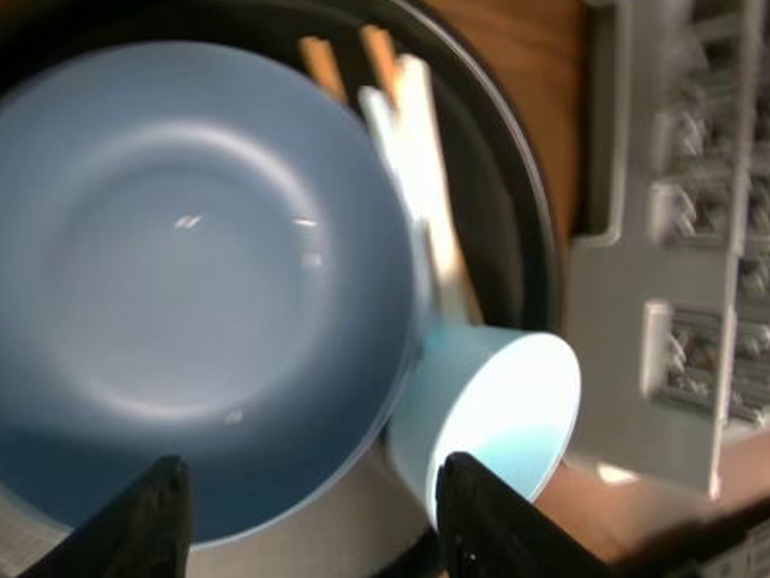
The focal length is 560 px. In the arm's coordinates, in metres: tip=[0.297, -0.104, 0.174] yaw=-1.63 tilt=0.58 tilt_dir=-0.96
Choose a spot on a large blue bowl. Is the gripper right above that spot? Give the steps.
Large blue bowl: at (153, 307)
Going straight down, the gripper lands at: (135, 320)
Offset right in the image ≈ 0.008 m
Offset up in the image ≈ 0.005 m
Image right, in the arm's axes = (cos(yaw), sin(yaw)) = (cos(-1.63), sin(-1.63)) = (-0.059, -0.998)
Image up, in the arm's axes = (-sin(yaw), cos(yaw)) = (0.998, -0.059)
Move = offset right × image right + offset up × image up = 0.008 × (-0.059, -0.998) + 0.005 × (0.998, -0.059) = (0.005, -0.008) m
Goal = tip + move = (0.297, -0.104) + (0.005, -0.008) = (0.302, -0.112) m
Length of the move = √(0.005² + (-0.008)²) = 0.009 m
Lined up (within 0.02 m)? 0.009 < 0.02, so yes
